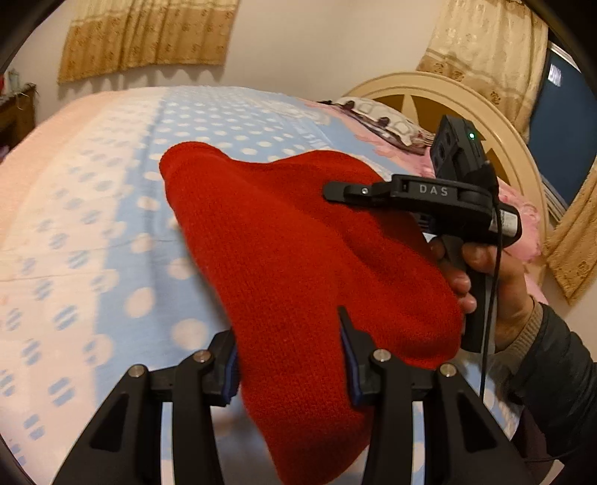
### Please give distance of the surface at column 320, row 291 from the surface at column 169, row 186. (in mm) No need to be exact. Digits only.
130

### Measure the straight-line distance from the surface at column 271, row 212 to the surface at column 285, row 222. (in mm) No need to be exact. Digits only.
9

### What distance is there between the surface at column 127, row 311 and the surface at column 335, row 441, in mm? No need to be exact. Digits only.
191

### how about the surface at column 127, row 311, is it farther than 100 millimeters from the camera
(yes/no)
yes

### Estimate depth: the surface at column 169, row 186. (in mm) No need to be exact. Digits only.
145

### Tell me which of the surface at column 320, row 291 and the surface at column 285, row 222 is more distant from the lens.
surface at column 285, row 222

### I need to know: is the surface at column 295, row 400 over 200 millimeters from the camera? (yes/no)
no

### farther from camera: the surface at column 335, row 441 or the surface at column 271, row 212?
surface at column 271, row 212

